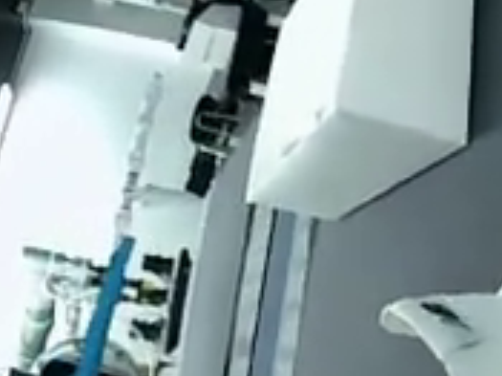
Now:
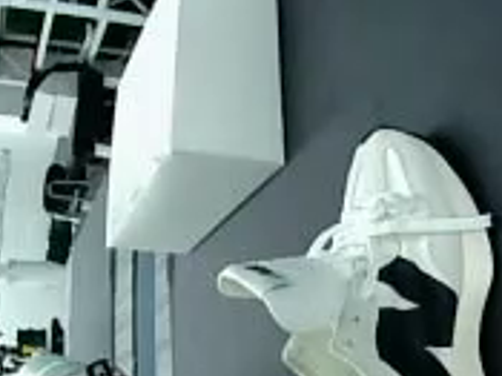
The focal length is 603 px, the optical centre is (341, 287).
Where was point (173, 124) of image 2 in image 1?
[341, 82]
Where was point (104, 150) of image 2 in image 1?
[259, 89]
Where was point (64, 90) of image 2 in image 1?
[225, 23]
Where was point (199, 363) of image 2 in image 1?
[331, 338]
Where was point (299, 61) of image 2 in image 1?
[497, 27]
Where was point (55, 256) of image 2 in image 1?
[195, 188]
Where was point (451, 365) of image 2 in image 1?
out of view
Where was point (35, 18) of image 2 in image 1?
out of view
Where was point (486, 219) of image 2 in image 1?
out of view
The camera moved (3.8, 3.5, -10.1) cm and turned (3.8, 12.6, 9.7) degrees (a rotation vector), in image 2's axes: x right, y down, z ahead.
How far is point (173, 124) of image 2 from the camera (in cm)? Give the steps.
Match in image 1: (341, 82)
Lens distortion: too large to triangulate
Depth ≈ 62.3 cm
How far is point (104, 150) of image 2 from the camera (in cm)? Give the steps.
Match in image 1: (259, 89)
Lens distortion: too large to triangulate
Depth ≈ 360.0 cm
